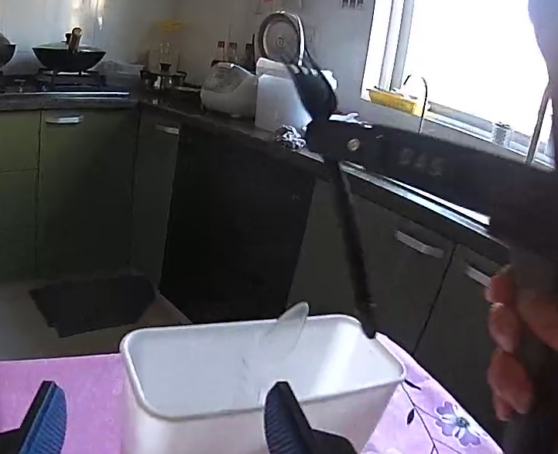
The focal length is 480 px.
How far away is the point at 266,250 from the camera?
1345 mm

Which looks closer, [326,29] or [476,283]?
[476,283]

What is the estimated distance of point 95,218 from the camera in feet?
5.838

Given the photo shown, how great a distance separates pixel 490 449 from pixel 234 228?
3.592 feet

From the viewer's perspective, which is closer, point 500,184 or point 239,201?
point 500,184

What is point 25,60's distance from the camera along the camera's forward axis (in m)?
1.786

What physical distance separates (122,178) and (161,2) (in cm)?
105.0

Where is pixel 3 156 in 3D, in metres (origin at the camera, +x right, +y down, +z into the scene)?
(-0.925, -0.266, 1.424)

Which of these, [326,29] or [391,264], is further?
[326,29]

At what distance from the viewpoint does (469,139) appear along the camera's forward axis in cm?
143.8

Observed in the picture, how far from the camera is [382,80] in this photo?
5.697 feet

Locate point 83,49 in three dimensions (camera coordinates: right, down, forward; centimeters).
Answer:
(-72.6, -72.1, 167.3)

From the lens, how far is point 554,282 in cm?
14.3

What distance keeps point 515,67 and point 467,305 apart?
0.957 m

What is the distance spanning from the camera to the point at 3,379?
35.7 cm

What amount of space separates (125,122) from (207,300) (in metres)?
0.738

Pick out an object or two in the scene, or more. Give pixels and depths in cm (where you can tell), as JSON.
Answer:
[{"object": "fork", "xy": [340, 188]}, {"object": "translucent spoon", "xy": [282, 339], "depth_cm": 26.2}]

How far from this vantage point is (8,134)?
4.627 feet
